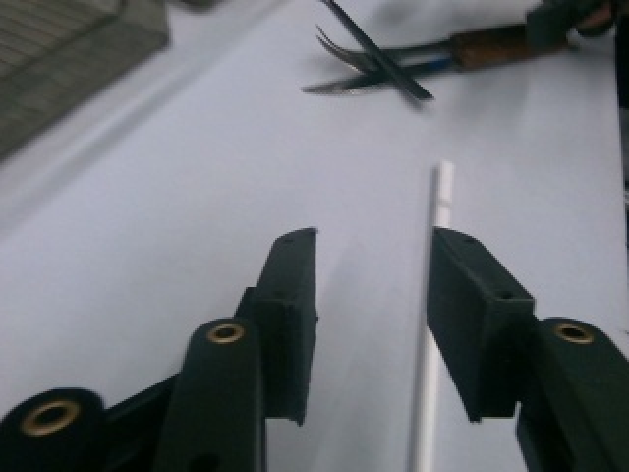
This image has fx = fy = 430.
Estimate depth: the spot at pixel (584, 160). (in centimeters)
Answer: 23.3 cm
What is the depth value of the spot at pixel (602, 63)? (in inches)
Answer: 12.0 in
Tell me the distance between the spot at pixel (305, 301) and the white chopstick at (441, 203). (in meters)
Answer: 0.137 m
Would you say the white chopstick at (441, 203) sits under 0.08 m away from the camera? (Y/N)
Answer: N
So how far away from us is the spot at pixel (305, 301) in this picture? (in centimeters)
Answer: 8.1 cm
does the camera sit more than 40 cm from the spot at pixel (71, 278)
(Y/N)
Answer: N
